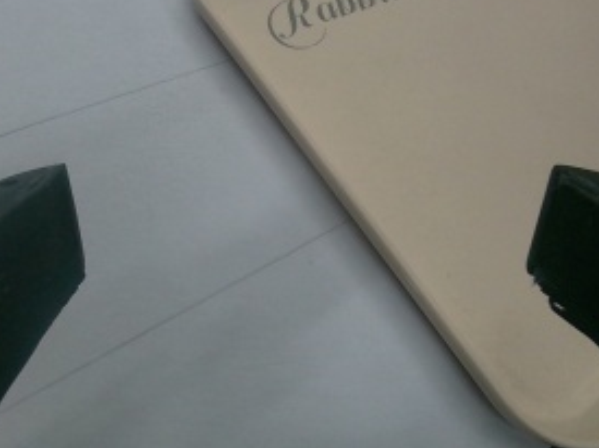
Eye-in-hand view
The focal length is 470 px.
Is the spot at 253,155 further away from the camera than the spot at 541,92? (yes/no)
No.
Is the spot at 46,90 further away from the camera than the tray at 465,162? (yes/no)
No.
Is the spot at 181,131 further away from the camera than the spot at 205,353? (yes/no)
Yes.
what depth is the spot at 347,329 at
About 0.171 m.
